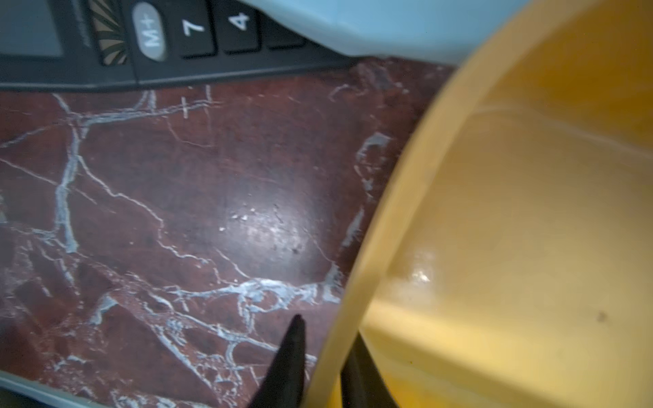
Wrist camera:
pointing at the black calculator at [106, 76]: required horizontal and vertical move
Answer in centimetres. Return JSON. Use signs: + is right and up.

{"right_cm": -8.5, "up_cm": 8.8}

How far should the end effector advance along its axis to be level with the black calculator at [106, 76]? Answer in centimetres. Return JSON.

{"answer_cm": 3.7}

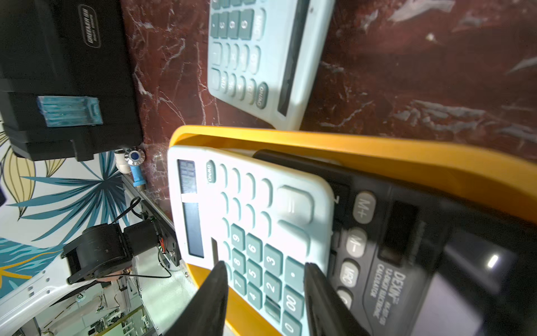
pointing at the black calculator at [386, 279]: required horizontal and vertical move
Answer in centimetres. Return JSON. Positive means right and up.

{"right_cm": 6.5, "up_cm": -0.7}

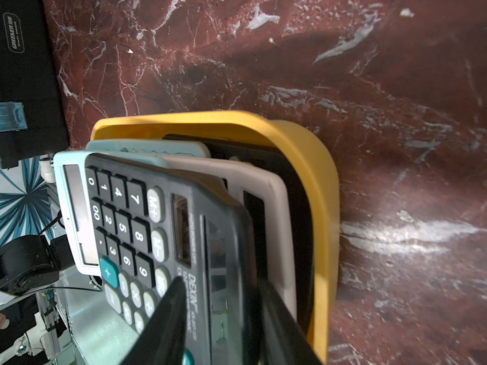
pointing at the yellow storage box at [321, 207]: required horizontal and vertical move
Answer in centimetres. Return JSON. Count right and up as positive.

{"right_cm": 4.2, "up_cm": 2.8}

